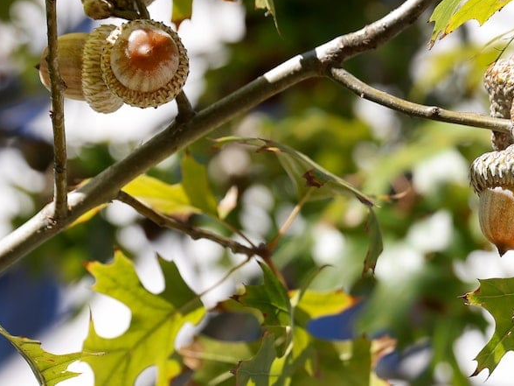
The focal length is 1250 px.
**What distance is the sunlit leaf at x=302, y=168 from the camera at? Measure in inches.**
12.6 in

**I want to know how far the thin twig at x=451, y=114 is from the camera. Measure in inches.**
10.3 in

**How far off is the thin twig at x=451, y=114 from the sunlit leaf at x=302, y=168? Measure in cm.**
7.0 cm

